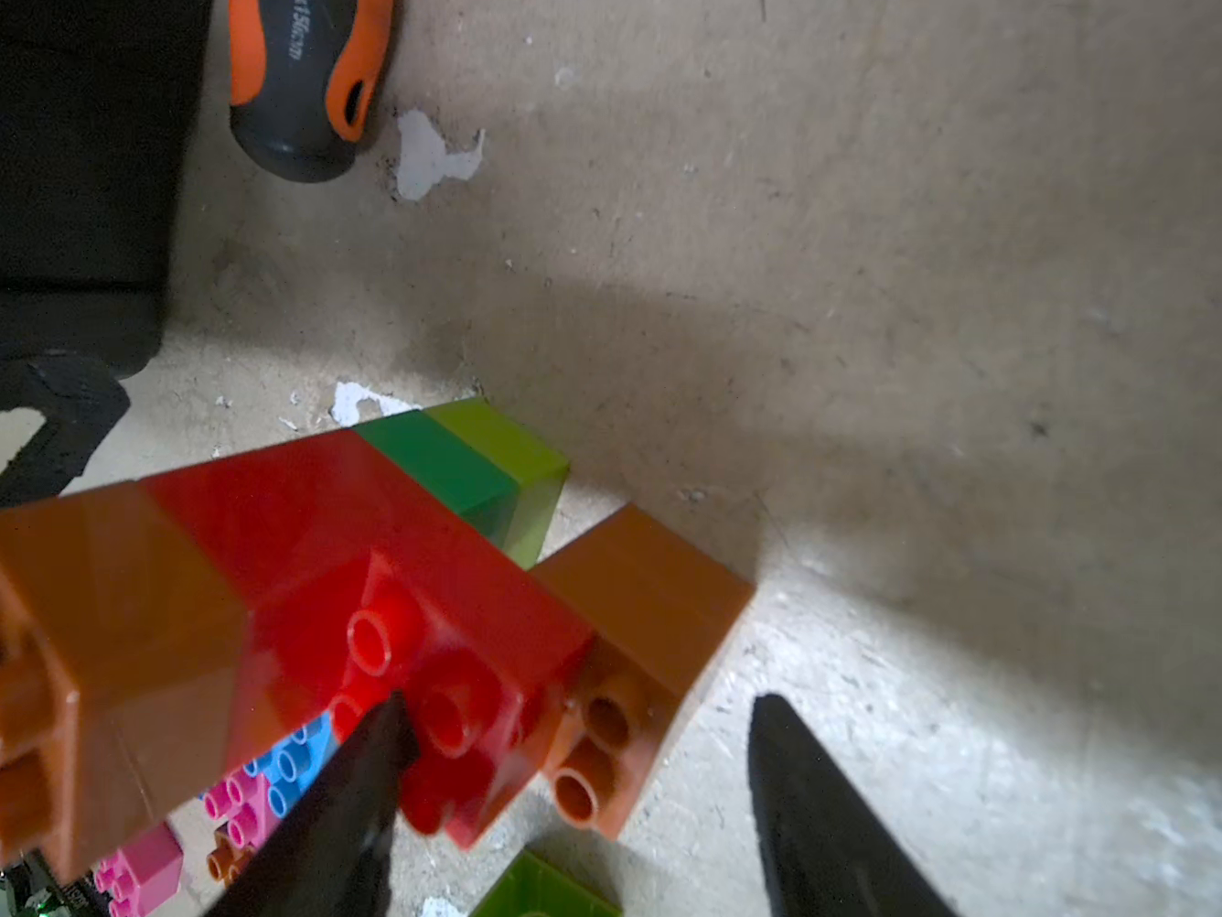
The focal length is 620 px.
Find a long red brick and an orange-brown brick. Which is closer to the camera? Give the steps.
Long red brick: pixel (306, 520), depth ~ 10.0 cm
Orange-brown brick: pixel (80, 672), depth ~ 6.8 cm
Depths: 6.8 < 10.0
Answer: orange-brown brick
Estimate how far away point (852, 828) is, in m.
0.069
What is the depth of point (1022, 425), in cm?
9.7
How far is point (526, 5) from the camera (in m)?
0.136
